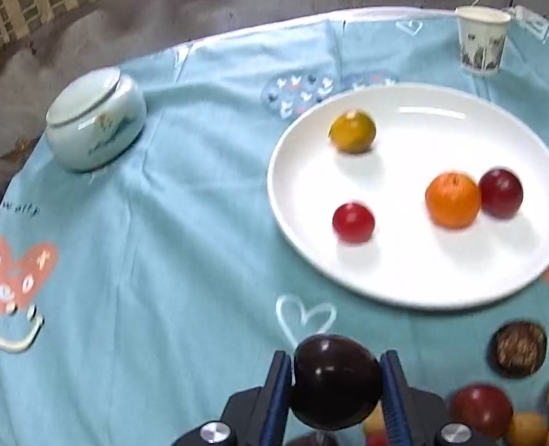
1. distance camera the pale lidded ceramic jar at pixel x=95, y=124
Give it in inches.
15.5 inches
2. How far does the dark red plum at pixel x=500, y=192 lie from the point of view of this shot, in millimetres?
258 millimetres
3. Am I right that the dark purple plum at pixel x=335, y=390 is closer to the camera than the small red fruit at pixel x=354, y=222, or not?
Yes
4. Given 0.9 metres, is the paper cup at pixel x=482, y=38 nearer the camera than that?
Yes
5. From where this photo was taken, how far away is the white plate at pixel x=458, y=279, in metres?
0.250 metres
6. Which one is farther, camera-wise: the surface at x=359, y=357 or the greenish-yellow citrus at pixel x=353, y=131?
The greenish-yellow citrus at pixel x=353, y=131
